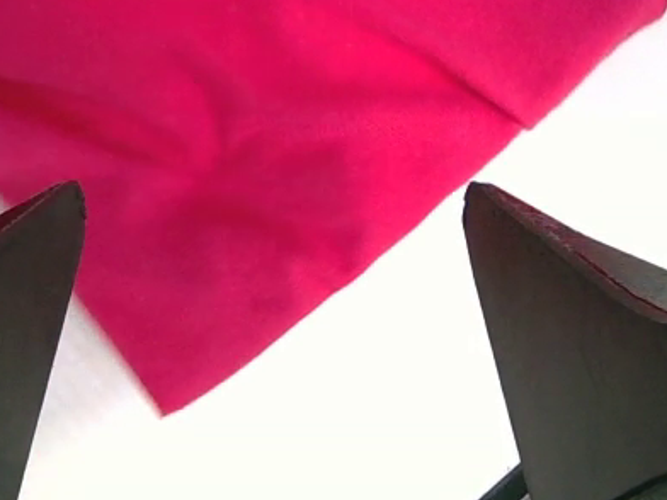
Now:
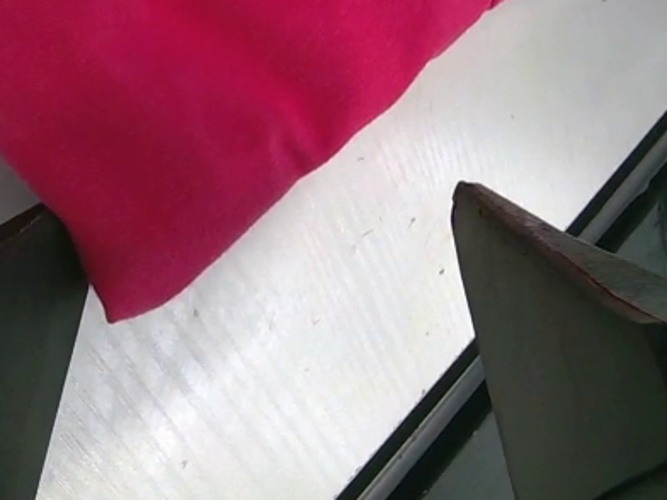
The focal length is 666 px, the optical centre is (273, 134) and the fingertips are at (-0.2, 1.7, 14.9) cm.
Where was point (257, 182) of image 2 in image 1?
[281, 306]
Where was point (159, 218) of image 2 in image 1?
[192, 340]
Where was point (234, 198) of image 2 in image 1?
[259, 320]
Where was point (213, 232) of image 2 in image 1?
[244, 344]
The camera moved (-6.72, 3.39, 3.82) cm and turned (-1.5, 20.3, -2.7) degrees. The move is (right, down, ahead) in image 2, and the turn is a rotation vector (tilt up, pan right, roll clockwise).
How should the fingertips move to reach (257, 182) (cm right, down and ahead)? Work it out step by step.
In image 1: (281, 306)
Lens distortion: small
With the camera's turn undone = (281, 306) rotated by (1.5, -20.3, 2.7) degrees = (28, 292)
Disparity in x = 28 − 257 = -229 px
Pixels from centre = 28 − 273 = -245 px
Depth = (focal length × move right − pixels from centre × move ahead) ÷ disparity = (666 × (-6.72) − (-245) × 3.82) ÷ (-229) = (-4475.52 − (-935.9)) ÷ (-229) = -3539.62 ÷ (-229) = 15.5 cm
Right of the camera = (x − centre x) × depth ÷ focal length = (257 − 273) × 15.5 ÷ 666 = -0.4 cm
Down from the camera = (y − centre y) × depth ÷ focal length = (182 − 134) × 15.5 ÷ 666 = 1.1 cm
Offset = (right, down, depth) − fingertips = (-0.4, 1.1, 15.5) − (-0.2, 1.7, 14.9) = (-0.2, -0.6, 0.6) cm
Between the fingers? maybe
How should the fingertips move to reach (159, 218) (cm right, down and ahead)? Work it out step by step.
In image 1: (192, 340)
Lens distortion: small
With the camera's turn undone = (192, 340) rotated by (1.5, -20.3, 2.7) degrees = (-79, 334)
Disparity in x = -79 − 159 = -238 px
Pixels from centre = -79 − 273 = -352 px
Depth = (focal length × move right − pixels from centre × move ahead) ÷ disparity = (666 × (-6.72) − (-352) × 3.82) ÷ (-238) = (-4475.52 − (-1344.64)) ÷ (-238) = -3130.88 ÷ (-238) = 13.2 cm
Right of the camera = (x − centre x) × depth ÷ focal length = (159 − 273) × 13.2 ÷ 666 = -2.3 cm
Down from the camera = (y − centre y) × depth ÷ focal length = (218 − 134) × 13.2 ÷ 666 = 1.7 cm
Offset = (right, down, depth) − fingertips = (-2.3, 1.7, 13.2) − (-0.2, 1.7, 14.9) = (-2.1, 0.0, -1.7) cm
Between the fingers? maybe
